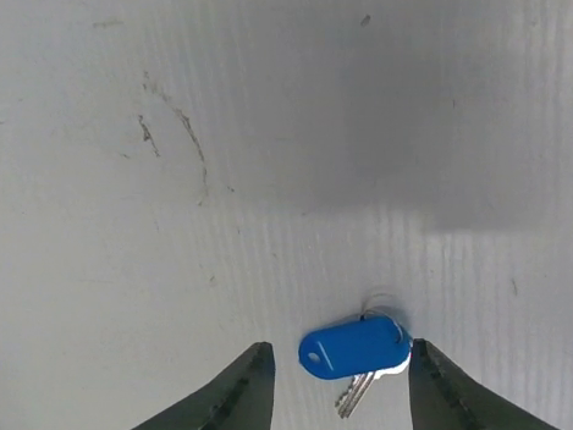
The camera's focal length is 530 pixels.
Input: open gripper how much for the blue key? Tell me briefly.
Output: Approximately 2.2 cm.
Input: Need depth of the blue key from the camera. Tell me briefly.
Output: Maybe 20.6 cm.
